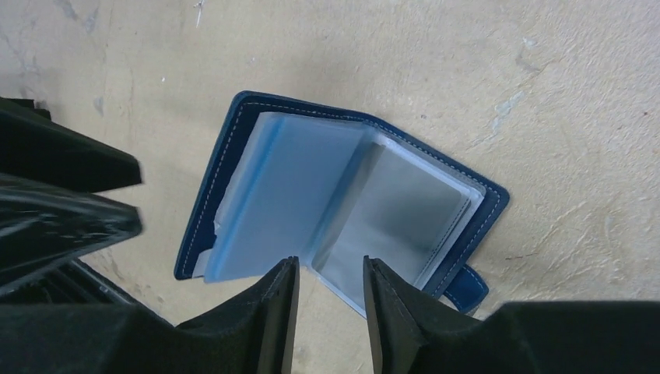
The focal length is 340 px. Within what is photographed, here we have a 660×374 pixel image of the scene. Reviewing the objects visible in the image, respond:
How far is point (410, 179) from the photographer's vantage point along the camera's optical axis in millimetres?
170

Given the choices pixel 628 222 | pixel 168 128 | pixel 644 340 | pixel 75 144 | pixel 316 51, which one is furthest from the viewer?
pixel 168 128

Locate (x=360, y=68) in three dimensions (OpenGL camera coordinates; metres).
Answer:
(0.013, 0.065, -0.180)

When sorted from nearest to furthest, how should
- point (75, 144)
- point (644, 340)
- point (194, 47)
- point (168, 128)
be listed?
point (644, 340), point (75, 144), point (194, 47), point (168, 128)

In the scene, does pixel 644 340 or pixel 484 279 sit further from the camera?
pixel 484 279

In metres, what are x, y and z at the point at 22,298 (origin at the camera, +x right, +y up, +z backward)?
(-0.356, -0.121, -0.380)

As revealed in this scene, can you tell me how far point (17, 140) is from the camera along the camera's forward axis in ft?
0.47

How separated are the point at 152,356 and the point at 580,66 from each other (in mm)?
168

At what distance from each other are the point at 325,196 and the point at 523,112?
10.0cm

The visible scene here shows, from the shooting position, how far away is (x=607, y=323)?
0.105ft

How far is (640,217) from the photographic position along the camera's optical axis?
133mm

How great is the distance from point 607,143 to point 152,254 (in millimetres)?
334

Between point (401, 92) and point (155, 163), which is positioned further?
point (155, 163)

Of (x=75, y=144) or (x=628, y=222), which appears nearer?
(x=628, y=222)

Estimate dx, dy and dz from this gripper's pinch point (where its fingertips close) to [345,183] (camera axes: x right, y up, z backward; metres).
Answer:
(0.007, 0.031, -0.033)

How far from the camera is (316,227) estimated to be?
18.8cm

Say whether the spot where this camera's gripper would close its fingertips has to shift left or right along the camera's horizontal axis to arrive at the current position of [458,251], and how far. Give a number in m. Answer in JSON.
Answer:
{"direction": "right", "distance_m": 0.062}

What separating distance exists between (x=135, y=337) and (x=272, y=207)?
11.7cm

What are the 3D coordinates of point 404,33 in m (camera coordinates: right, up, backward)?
(0.034, 0.078, -0.166)

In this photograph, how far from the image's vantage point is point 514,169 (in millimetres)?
152

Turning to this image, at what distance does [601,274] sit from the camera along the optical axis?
0.14m

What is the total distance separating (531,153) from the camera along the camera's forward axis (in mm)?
148

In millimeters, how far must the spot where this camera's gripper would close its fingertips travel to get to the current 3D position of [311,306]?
92

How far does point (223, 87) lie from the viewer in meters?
0.23

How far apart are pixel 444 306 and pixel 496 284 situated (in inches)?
3.67

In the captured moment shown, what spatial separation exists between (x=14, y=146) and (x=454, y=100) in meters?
0.20

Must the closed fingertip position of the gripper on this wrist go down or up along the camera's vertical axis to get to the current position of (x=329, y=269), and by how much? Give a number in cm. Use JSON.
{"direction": "down", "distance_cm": 2.0}
